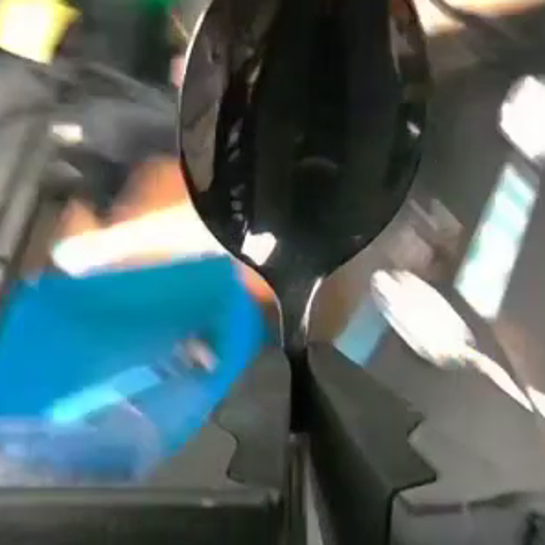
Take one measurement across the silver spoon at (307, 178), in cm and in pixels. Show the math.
Real span ~ 3.9 cm
Edges: (185, 178), (413, 178)
Apparent span = 413 - 185 = 228 px
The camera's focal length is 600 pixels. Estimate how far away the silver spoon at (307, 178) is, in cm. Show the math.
Depth = focal length * real span / apparent span = 600 * 3.9 / 228 = 10.3 cm
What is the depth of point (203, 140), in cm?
10.1
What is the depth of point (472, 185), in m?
0.40
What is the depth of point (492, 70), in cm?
46.0
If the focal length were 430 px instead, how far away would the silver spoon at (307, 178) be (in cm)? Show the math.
Depth = focal length * real span / apparent span = 430 * 3.9 / 228 = 7.4 cm
